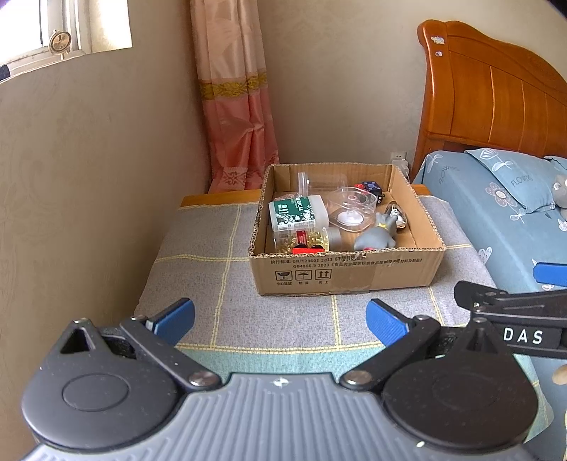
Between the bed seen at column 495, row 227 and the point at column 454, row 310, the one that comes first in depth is the point at column 454, row 310.
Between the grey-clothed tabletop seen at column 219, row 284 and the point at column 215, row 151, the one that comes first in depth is the grey-clothed tabletop seen at column 219, row 284.
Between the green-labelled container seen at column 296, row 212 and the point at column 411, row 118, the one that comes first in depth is the green-labelled container seen at column 296, row 212.
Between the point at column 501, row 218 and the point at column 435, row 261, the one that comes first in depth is the point at column 435, row 261.
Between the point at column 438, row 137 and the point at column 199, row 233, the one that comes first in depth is the point at column 199, row 233.
